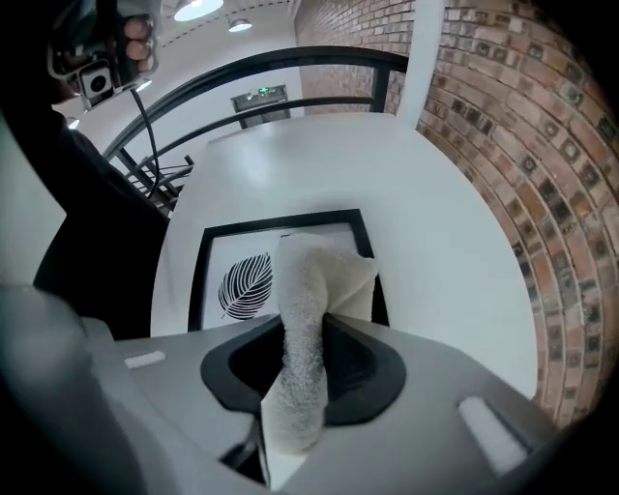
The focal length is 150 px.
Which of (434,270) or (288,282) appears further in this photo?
(434,270)

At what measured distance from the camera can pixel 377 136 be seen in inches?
10.42

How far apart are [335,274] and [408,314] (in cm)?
8.8

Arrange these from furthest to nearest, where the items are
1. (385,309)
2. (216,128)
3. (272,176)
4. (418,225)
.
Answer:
(216,128)
(272,176)
(418,225)
(385,309)

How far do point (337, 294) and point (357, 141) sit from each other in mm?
297

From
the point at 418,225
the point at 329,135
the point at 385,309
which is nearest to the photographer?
the point at 385,309

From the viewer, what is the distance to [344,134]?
0.270 metres

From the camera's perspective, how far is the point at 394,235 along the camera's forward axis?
15.4cm

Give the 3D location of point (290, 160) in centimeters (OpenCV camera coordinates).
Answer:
(-3.3, -14.3, 23.0)

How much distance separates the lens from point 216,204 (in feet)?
0.643

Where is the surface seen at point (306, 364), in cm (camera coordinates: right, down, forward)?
(-0.2, 8.0, 8.0)

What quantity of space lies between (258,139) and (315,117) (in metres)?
0.180

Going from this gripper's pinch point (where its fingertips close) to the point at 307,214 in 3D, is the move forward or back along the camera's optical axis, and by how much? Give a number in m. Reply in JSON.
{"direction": "forward", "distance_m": 0.068}

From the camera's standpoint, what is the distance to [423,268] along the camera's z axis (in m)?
0.134

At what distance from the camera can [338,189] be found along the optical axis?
19.1 centimetres

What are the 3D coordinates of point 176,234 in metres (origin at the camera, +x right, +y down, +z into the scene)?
(-0.205, -0.015, 0.178)

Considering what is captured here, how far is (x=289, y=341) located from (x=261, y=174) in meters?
0.232

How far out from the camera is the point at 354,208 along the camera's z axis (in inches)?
6.85

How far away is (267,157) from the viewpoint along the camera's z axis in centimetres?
24.3

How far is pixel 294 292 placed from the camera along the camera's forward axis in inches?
3.83

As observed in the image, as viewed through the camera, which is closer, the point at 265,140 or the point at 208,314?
the point at 208,314

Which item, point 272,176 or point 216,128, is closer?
point 272,176

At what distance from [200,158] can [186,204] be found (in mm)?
178

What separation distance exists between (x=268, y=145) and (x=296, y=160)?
97mm

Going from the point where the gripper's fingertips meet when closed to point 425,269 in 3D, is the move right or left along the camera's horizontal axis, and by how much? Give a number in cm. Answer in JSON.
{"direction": "right", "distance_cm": 13.3}

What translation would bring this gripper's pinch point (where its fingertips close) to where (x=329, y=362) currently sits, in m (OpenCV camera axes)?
(0.020, 0.026, -0.025)

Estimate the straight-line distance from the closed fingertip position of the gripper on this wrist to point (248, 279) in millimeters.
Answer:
70
